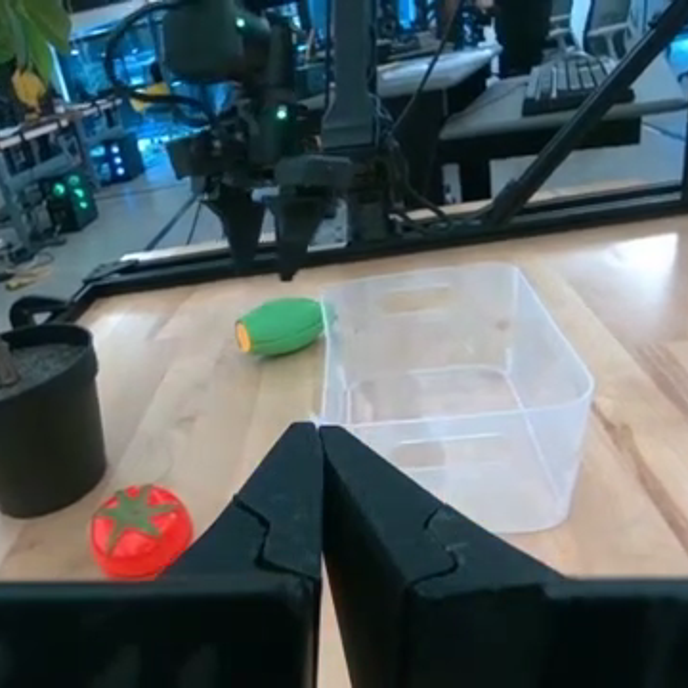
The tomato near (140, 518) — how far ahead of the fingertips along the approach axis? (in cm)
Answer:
18.1 centimeters
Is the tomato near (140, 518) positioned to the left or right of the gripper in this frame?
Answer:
Left
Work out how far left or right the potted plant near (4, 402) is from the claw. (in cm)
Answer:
16.4 centimeters to the left
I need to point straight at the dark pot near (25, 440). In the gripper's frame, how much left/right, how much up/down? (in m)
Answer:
0.159 meters to the left; 0.126 meters down
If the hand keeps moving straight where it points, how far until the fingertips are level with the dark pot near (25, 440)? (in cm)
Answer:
24.0 centimeters
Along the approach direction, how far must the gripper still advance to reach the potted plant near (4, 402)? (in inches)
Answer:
9.1 inches
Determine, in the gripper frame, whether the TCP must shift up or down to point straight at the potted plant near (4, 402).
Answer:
Down
